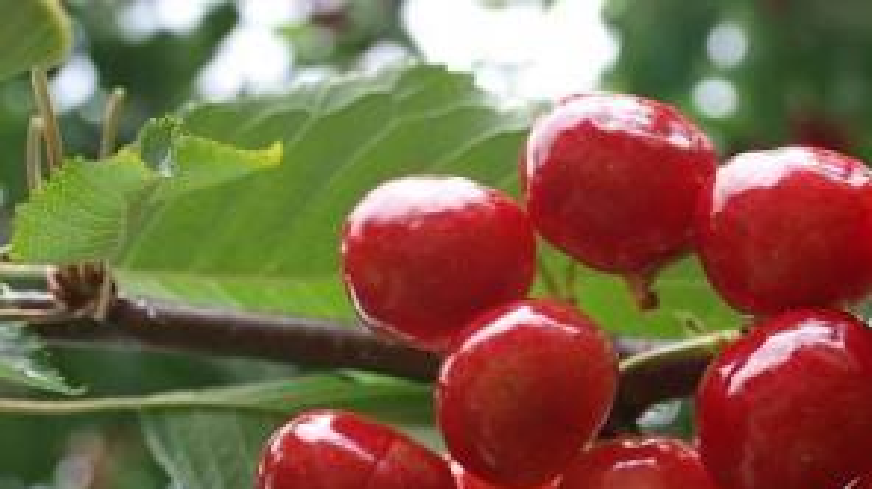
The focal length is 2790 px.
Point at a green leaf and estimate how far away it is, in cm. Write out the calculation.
Position in the image: (243, 428)
Edges: (157, 461), (428, 387)
Size in pixels = √((428 - 157)² + (461 - 387)²) = 281 px
True size ≈ 3.5 cm
Distance from the camera = focal length × true size / size in pixels = 2790 × 3.5 / 281 = 34.8 cm
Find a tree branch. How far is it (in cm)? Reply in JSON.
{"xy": [637, 378], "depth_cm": 31.1}
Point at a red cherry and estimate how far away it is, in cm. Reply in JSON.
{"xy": [799, 410], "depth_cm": 26.6}
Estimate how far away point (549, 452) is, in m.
0.277
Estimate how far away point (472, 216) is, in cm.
28.4
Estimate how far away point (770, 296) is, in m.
0.279
